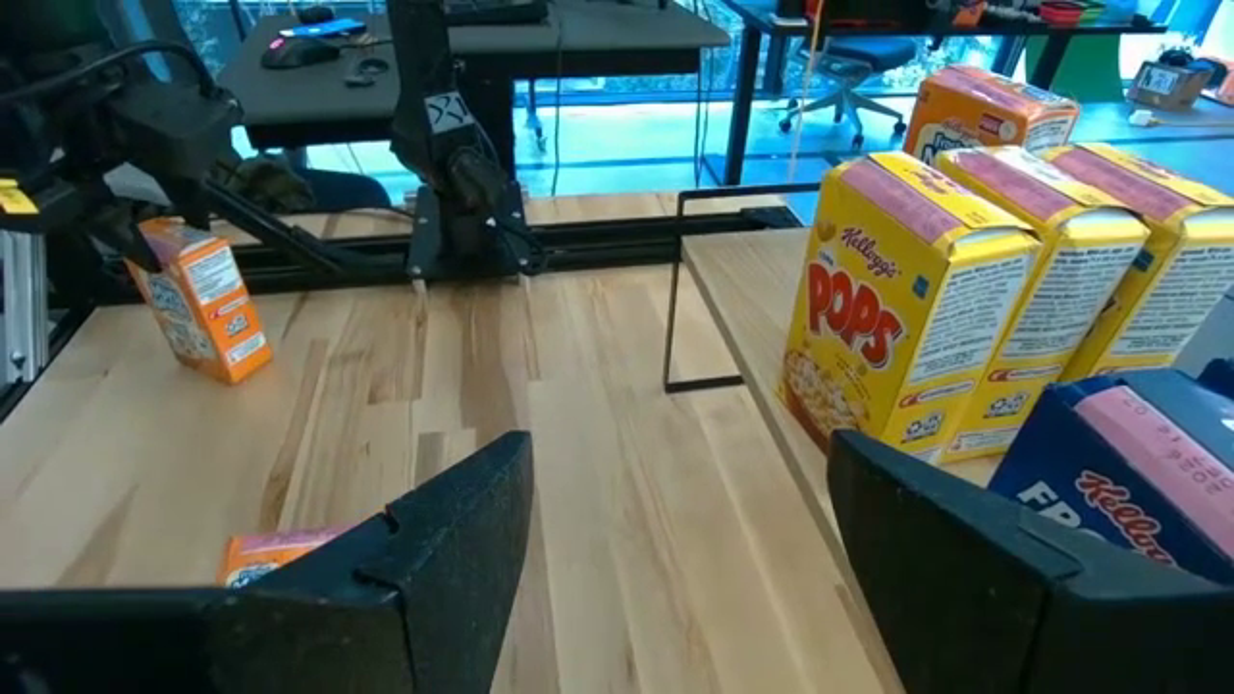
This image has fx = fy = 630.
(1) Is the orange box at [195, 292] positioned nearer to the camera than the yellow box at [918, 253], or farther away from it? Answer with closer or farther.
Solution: farther
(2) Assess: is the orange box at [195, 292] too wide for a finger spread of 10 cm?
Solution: no
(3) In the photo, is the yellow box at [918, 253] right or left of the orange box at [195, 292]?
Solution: right
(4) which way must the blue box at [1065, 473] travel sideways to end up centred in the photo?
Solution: left
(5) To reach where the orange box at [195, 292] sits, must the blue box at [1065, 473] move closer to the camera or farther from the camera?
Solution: farther
